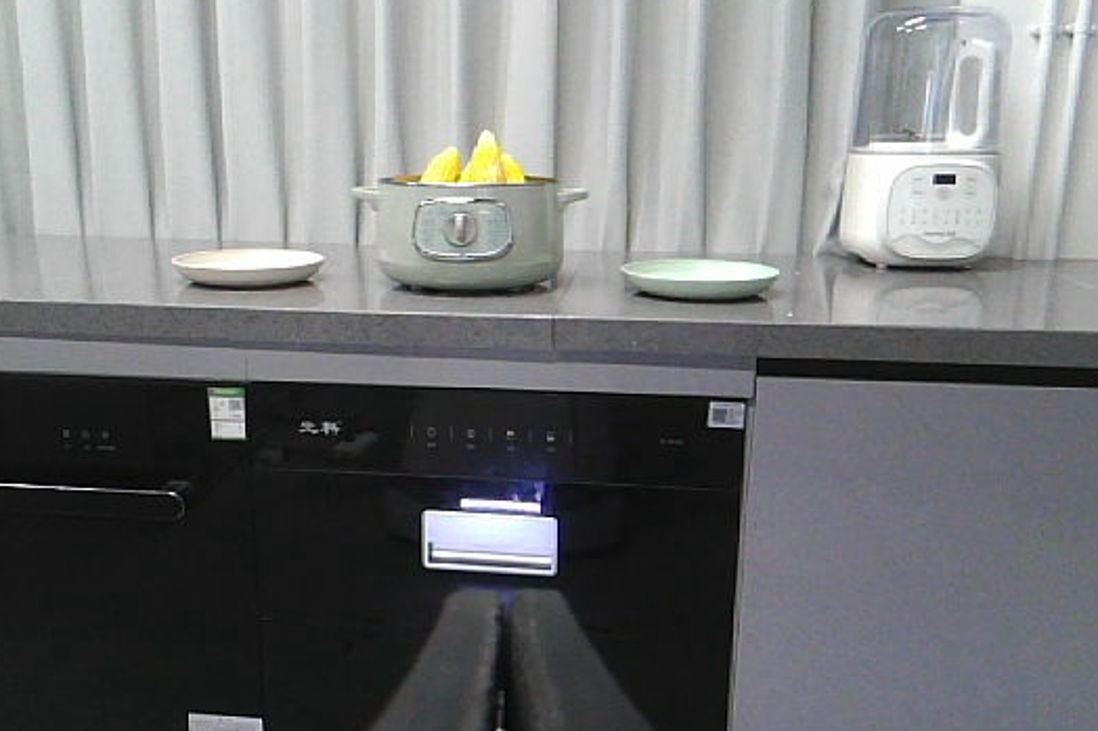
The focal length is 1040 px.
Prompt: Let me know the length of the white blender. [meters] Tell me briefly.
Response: around 0.37m

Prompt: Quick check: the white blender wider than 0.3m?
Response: no

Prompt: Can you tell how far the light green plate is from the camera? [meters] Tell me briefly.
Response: Somewhere near 1.36m.

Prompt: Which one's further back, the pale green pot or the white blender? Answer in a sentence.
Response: It would be the white blender.

